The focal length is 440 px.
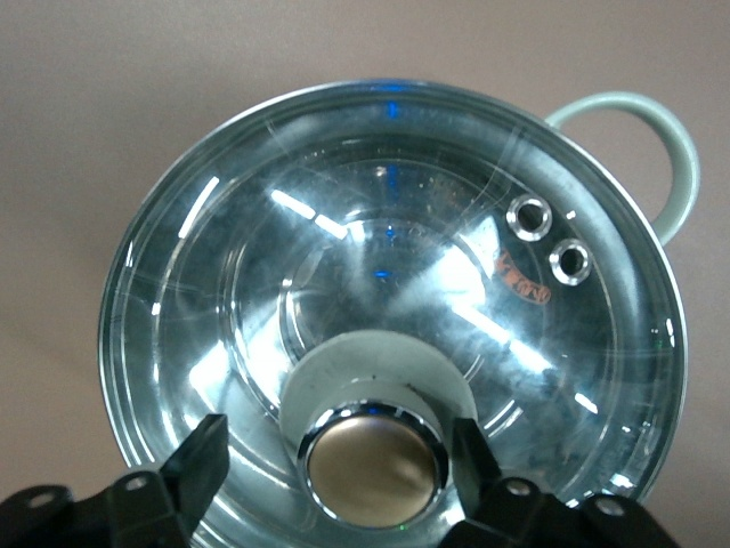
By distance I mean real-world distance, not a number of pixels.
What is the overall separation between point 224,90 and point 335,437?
0.826 ft

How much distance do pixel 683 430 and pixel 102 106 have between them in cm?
47.3

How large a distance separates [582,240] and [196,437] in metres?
0.158

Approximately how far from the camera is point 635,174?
0.938 feet

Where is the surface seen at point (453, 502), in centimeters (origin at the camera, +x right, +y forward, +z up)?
(3.8, 19.8, -10.1)

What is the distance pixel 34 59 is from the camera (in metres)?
0.292

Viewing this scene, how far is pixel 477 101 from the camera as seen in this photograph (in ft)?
0.510

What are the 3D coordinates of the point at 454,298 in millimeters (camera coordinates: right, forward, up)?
(49, 254, -11)

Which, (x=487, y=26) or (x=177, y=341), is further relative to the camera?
(x=487, y=26)

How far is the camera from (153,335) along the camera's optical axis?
198 millimetres

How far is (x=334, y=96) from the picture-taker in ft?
0.520

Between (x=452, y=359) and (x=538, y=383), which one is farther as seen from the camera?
(x=452, y=359)

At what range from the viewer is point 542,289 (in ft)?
0.684

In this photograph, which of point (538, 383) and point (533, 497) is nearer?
point (533, 497)

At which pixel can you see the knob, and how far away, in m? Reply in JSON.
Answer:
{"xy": [376, 462], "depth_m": 0.124}

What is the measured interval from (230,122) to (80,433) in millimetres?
323

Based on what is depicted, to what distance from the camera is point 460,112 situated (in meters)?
0.161

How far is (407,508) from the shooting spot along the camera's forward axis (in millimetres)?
126
